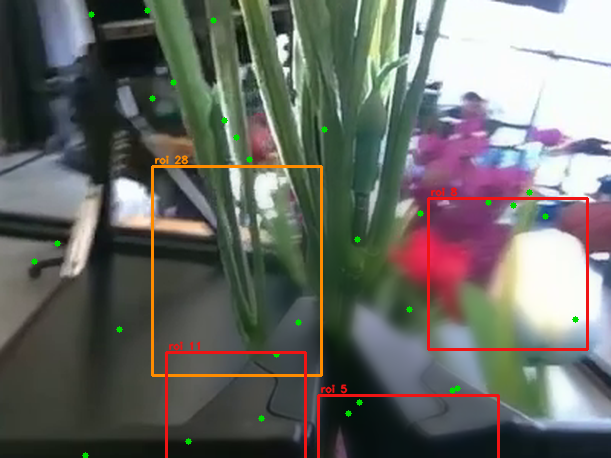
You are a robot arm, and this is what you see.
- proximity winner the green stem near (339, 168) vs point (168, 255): green stem near (339, 168)
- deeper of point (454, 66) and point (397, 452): point (454, 66)
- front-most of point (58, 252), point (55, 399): point (55, 399)
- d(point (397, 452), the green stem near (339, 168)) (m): 0.049
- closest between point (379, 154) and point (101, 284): point (379, 154)
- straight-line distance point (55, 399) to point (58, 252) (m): 0.340
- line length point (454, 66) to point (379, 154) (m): 4.342
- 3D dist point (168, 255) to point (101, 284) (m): 0.145
